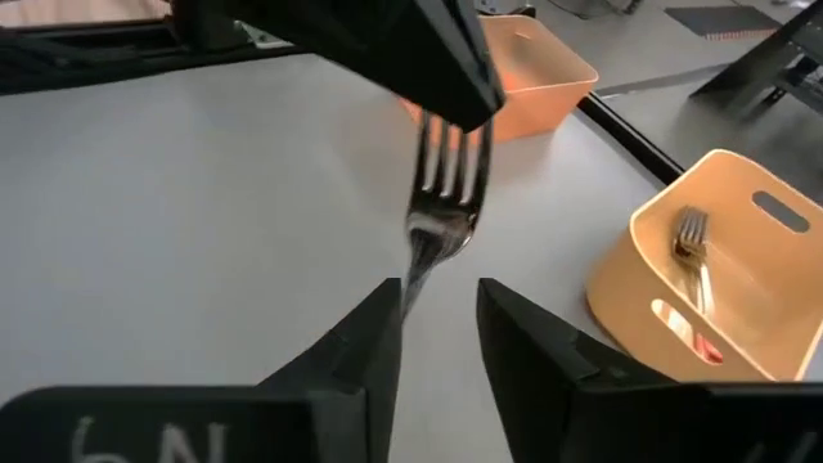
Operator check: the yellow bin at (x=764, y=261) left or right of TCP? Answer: Right, judging by the image.
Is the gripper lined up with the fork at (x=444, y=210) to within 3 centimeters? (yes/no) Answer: Yes.
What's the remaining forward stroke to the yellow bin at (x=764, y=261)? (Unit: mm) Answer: That'd be 236 millimeters.
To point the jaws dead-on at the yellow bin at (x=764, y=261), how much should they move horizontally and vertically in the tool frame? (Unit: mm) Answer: Go 302 millimeters to the right and 100 millimeters down.
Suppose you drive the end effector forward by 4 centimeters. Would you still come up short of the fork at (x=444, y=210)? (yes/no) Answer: No.
